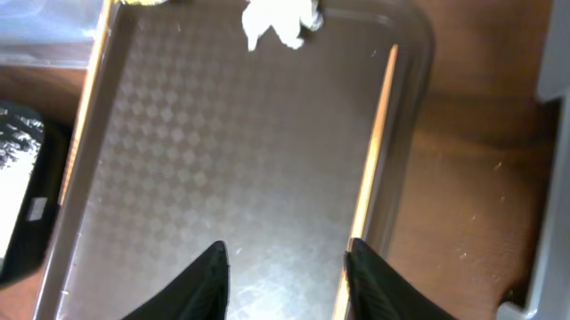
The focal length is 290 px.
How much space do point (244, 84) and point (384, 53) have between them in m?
0.125

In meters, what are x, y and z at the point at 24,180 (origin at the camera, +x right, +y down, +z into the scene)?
(-0.250, 0.021, 0.277)

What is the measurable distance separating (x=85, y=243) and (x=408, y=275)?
0.989ft

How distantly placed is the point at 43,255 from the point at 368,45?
38.2 centimetres

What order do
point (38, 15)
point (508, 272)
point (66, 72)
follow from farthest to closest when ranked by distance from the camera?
point (66, 72)
point (38, 15)
point (508, 272)

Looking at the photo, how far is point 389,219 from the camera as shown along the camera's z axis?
0.753 ft

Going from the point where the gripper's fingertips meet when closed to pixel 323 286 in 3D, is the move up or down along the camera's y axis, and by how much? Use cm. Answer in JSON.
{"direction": "down", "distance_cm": 7.0}

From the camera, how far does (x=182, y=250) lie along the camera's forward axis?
0.866ft

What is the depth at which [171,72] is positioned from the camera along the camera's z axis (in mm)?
285

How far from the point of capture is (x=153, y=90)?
0.943 ft

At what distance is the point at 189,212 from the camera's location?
0.266 m

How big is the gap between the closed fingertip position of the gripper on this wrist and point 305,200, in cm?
15.1

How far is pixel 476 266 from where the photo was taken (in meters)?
0.214

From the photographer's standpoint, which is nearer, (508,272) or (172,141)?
(508,272)

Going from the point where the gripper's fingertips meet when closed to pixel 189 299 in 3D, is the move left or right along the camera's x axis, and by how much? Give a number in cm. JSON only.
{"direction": "left", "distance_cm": 1.9}

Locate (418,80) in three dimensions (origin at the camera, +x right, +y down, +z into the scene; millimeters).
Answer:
(111, -64, 235)

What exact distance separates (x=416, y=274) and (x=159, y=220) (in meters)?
0.227

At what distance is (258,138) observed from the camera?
259mm

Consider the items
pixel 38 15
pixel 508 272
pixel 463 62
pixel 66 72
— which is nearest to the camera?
pixel 508 272

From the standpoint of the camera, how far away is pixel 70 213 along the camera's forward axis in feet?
0.960

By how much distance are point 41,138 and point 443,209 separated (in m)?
0.377

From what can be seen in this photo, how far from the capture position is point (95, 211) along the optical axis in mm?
288

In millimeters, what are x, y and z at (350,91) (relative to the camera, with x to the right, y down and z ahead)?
(58, -58, 246)

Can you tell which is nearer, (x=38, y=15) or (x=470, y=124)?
(x=470, y=124)

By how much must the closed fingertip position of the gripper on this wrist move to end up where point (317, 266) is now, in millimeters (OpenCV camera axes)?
(29, 54, 143)

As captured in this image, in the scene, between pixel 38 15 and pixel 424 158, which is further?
pixel 38 15

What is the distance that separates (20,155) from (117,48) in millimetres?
143
